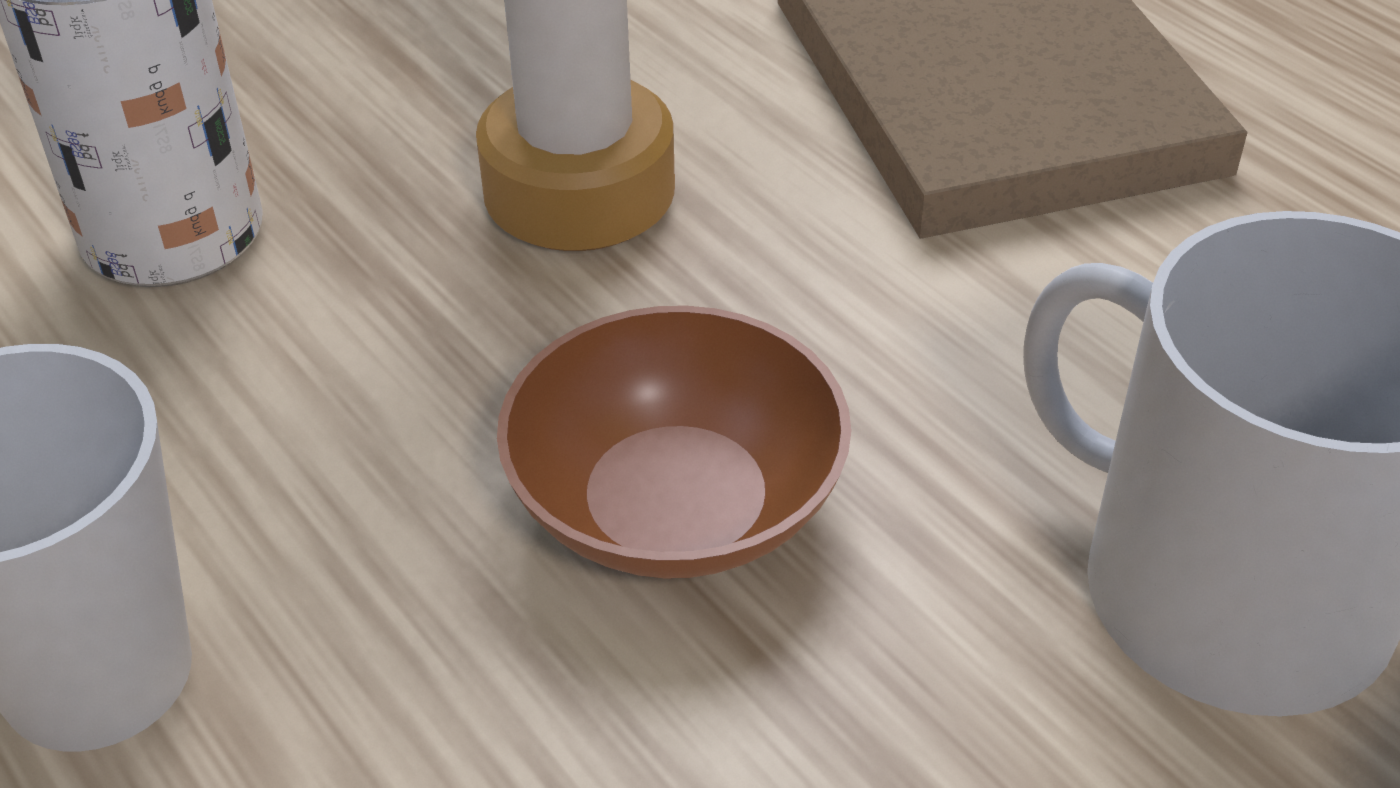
(1) What distance is the cup at pixel (96, 574) from the camera at? Roughly is fine. Don't use digits.
Solution: Sixteen inches
(2) What distance is the bowl at pixel (674, 439) from the camera at? Roughly is fine. Don't use digits.
Solution: Twenty-one inches
(3) What distance is the mug at pixel (1228, 495) from the camera at? Roughly is fine. Don't use digits.
Solution: Seventeen inches
(4) What distance is the spot at (759, 764) from the camera at? Roughly is fine. Don't use digits.
Solution: Eighteen inches
(5) What distance is the spot at (1236, 142) from the camera at? Roughly is fine. Don't use digits.
Solution: Twenty-five inches
